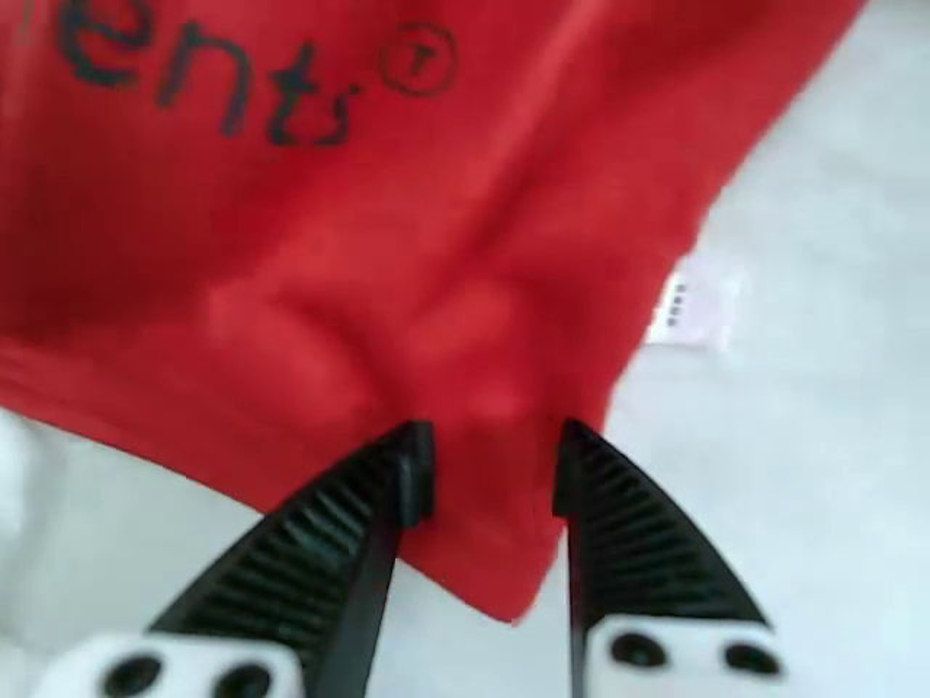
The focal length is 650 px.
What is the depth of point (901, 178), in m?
0.11
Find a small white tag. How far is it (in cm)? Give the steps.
Position in the image: (695, 311)
Edges: (685, 346), (708, 260)
Size in pixels = sqrt((708 - 685)^2 + (346 - 260)^2) = 89 px
Real size: about 1.6 cm
Depth = focal length * real size / size in pixels = 650 * 1.6 / 89 = 11.7 cm
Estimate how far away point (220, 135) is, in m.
0.12
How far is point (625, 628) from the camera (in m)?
0.08
